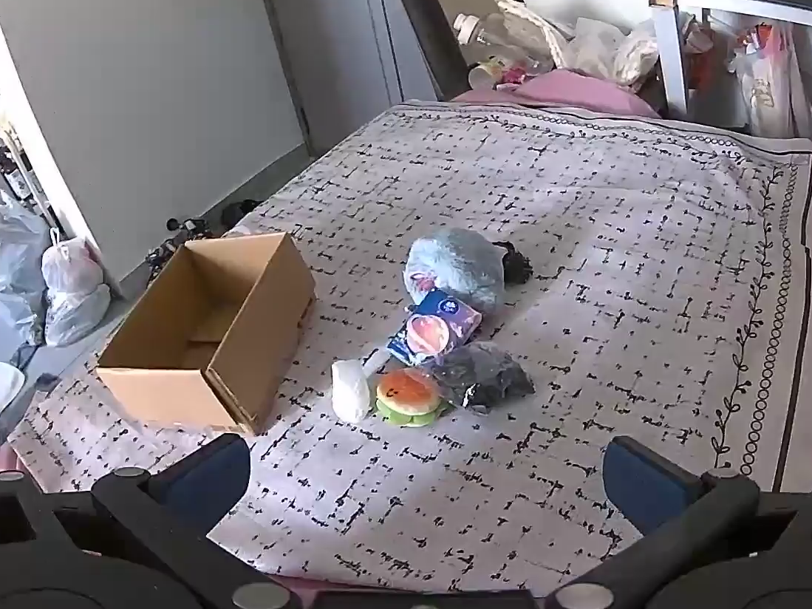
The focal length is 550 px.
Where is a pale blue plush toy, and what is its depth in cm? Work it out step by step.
Location: (459, 263)
Edge pixels: (407, 261), (503, 275)
Size in pixels = sqrt((503 - 407)**2 + (275 - 261)**2) = 97 px
Actual size ~ 9.3 cm
Distance = focal length * actual size / size in pixels = 550 * 9.3 / 97 = 52.7 cm
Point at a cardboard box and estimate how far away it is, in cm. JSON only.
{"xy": [196, 343], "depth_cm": 61.0}
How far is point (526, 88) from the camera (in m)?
0.988
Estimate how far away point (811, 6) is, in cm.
58.2
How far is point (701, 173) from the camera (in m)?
0.653
